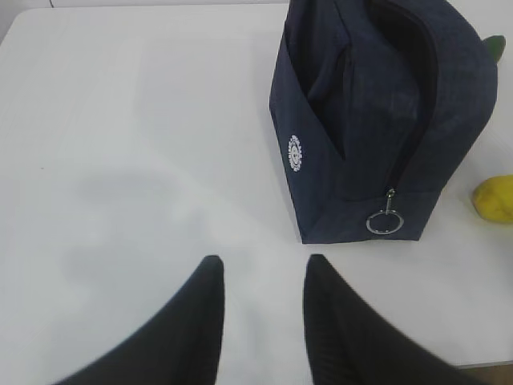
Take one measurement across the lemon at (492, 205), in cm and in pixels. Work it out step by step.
Physical size ≈ 4.4 cm
Opposite edges: (492, 177), (492, 221)
Size in pixels = 221 - 177 = 44 px
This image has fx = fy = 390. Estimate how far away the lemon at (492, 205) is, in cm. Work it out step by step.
Depth = focal length × physical size / size in pixels = 390 × 4.4 / 44 = 39.0 cm
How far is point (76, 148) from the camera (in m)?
0.44
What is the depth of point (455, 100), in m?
0.26
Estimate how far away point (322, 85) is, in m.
0.30
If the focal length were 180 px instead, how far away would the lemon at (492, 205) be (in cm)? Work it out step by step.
Depth = focal length × physical size / size in pixels = 180 × 4.4 / 44 = 18.0 cm
